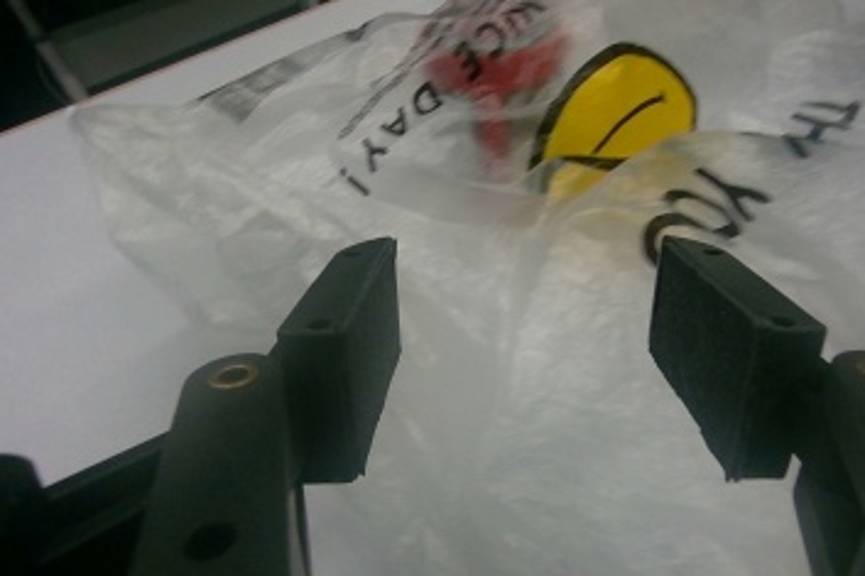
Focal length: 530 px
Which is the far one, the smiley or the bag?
The smiley lies farther out.
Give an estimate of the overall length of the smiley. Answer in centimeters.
7.5 cm, roughly.
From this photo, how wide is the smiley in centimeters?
I'd estimate 4.3 cm.
